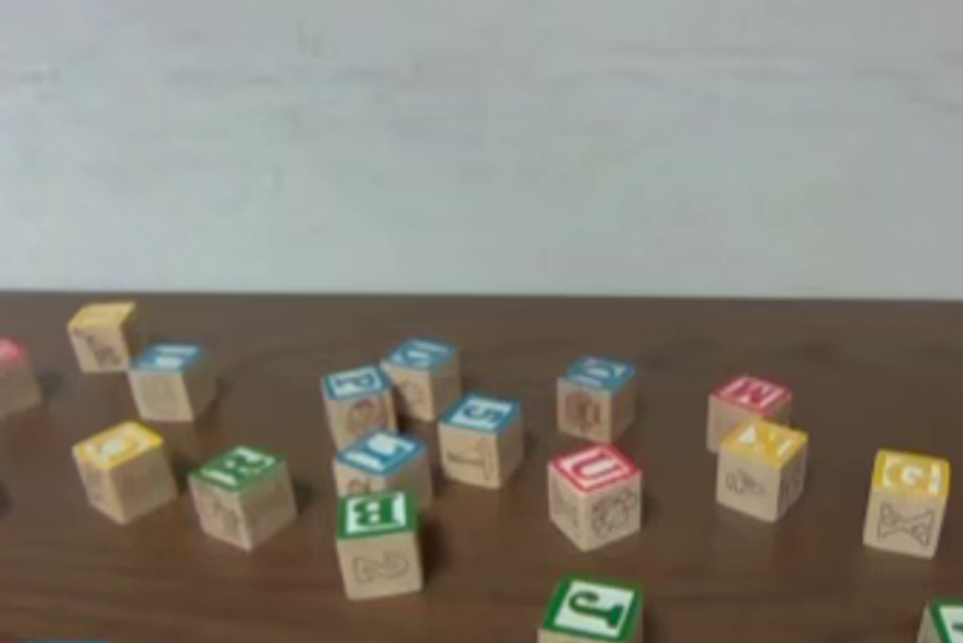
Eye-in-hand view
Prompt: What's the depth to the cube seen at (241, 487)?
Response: The estimated depth of the cube seen at (241, 487) from the camera is 38.2 cm.

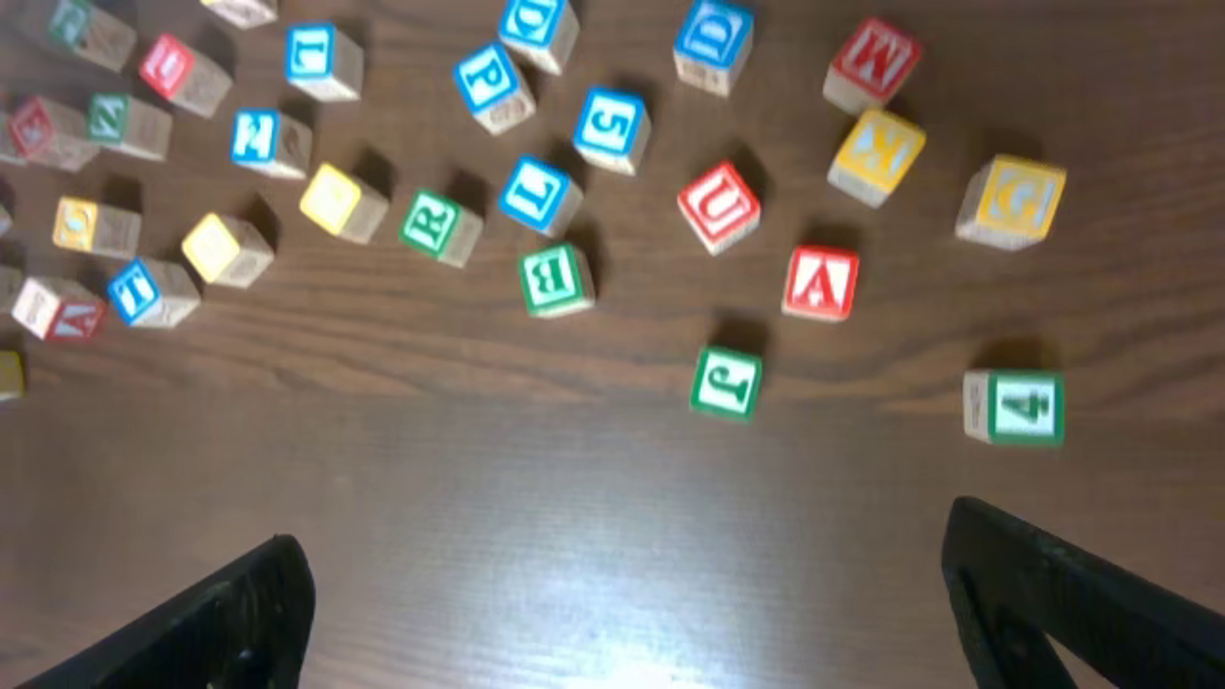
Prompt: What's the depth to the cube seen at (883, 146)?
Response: The estimated depth of the cube seen at (883, 146) from the camera is 28.4 cm.

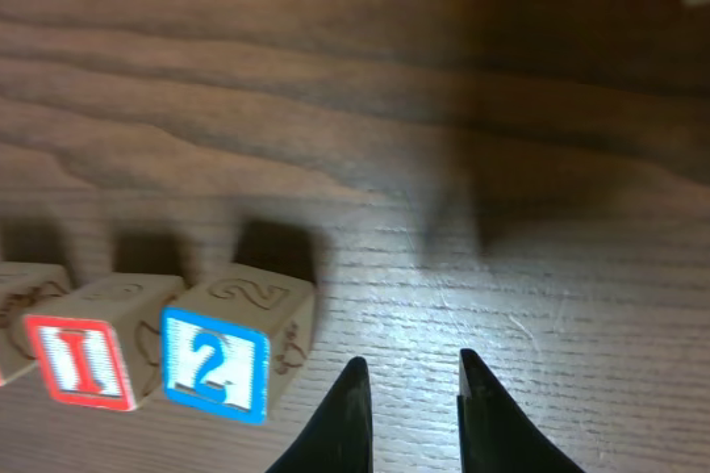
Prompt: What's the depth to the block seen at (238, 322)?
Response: The estimated depth of the block seen at (238, 322) from the camera is 10.5 cm.

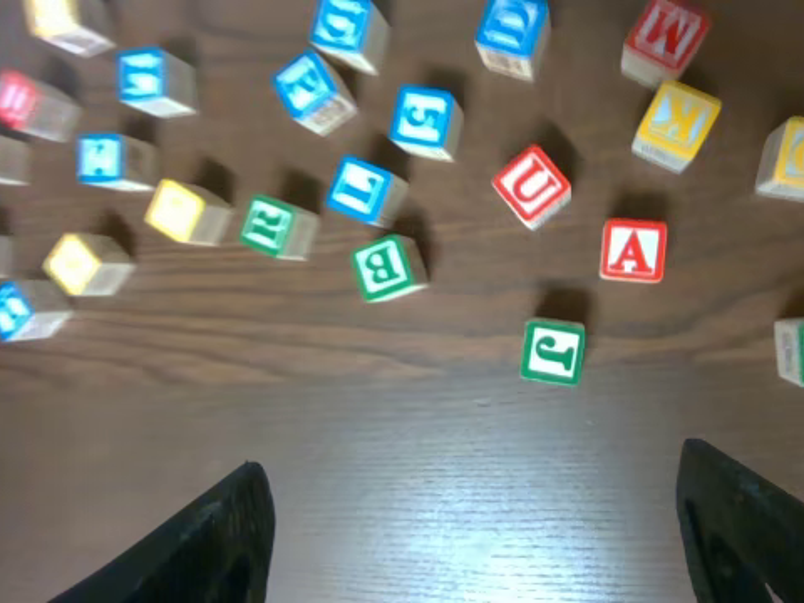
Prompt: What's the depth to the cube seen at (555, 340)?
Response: The estimated depth of the cube seen at (555, 340) from the camera is 27.8 cm.

